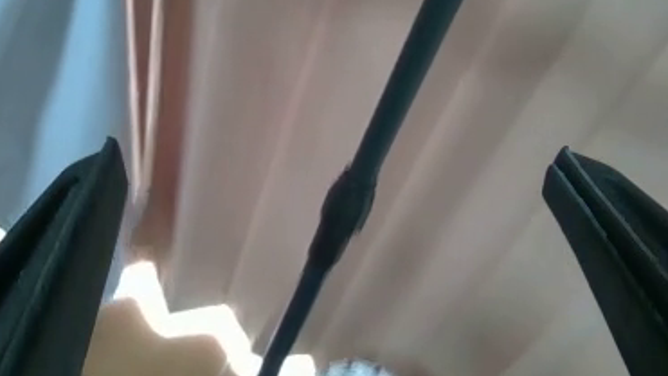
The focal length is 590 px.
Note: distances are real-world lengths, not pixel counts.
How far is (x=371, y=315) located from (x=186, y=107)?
434 mm

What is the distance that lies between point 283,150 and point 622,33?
0.416 metres

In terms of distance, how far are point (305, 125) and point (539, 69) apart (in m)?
0.287

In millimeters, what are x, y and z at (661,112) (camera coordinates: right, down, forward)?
(314, -72, 568)

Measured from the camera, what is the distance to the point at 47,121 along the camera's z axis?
646mm

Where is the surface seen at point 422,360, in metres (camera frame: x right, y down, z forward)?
(0.146, 0.284, 0.945)

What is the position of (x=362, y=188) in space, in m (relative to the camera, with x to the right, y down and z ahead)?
(0.018, 0.001, 0.340)

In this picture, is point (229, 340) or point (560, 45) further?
point (229, 340)

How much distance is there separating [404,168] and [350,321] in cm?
34.0

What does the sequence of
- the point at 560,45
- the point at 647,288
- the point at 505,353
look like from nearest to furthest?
the point at 647,288, the point at 560,45, the point at 505,353

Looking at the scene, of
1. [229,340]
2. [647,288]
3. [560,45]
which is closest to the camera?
[647,288]

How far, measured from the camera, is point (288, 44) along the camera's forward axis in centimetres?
67.0

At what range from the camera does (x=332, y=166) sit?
0.762m

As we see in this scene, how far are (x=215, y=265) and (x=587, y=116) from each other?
2.148ft

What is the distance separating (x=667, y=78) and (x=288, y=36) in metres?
0.382

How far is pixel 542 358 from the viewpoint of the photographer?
2.774ft

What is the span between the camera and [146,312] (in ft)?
3.632

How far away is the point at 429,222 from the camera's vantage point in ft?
2.493

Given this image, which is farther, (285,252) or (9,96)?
(285,252)

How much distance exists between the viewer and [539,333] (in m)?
0.816

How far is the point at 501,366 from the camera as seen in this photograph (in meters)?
0.889

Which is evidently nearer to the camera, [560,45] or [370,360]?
[560,45]

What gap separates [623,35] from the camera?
530 millimetres
